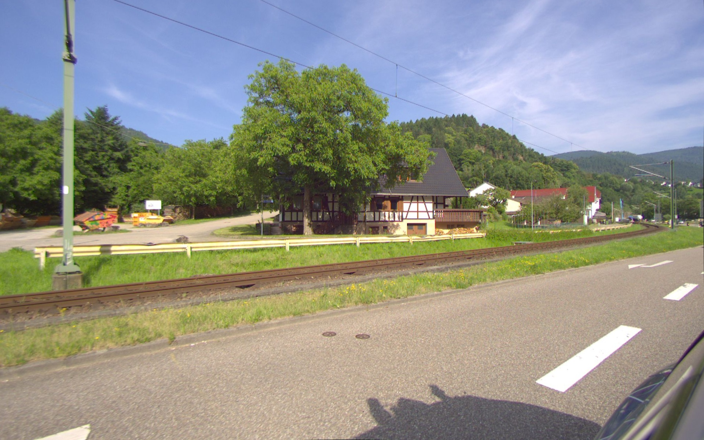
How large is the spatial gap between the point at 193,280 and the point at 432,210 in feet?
97.7

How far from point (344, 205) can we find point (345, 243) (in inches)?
669

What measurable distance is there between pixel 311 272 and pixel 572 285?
20.8 feet

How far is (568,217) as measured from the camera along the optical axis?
222 feet

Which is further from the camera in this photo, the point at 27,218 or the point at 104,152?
the point at 104,152

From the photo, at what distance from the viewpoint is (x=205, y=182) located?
46232mm

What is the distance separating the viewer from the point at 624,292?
7.72 metres

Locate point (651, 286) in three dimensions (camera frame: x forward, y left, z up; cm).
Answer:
(837, -700, -157)

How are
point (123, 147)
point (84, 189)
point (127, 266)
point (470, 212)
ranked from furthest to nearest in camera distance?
point (123, 147) → point (84, 189) → point (470, 212) → point (127, 266)

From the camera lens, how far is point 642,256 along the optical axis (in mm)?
15789

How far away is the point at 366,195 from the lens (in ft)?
111

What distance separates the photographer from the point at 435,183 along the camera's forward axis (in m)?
36.8

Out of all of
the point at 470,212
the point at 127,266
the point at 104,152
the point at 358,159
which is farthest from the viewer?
the point at 104,152

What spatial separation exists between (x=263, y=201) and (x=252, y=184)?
340 centimetres

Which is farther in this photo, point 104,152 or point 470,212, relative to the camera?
point 104,152

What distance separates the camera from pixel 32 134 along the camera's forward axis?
152 feet

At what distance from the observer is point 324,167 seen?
2226 cm

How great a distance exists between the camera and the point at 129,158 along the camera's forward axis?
6898 cm

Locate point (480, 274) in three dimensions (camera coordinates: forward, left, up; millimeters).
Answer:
(8908, -3260, -1369)

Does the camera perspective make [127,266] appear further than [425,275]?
Yes

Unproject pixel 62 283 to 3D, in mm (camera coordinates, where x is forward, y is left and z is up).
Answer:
(9033, 7061, -1624)

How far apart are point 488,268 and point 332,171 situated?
15968 mm

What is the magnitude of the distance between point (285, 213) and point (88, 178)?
42.9m
